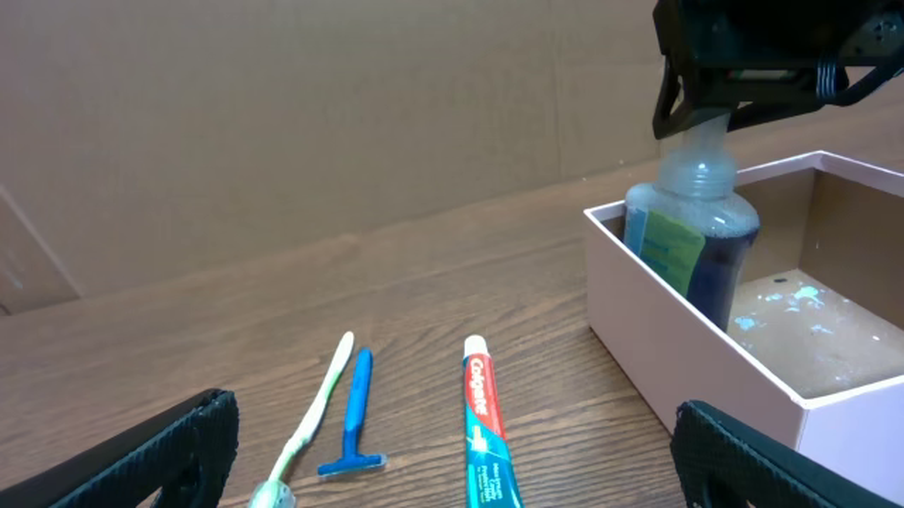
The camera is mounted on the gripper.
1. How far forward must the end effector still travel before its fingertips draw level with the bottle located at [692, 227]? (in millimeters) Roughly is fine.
around 168 millimetres
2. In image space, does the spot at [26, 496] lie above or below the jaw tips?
below
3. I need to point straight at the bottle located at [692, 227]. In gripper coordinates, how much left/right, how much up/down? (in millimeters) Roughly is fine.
135 millimetres to the right, then 27 millimetres down
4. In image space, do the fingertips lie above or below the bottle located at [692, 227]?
below
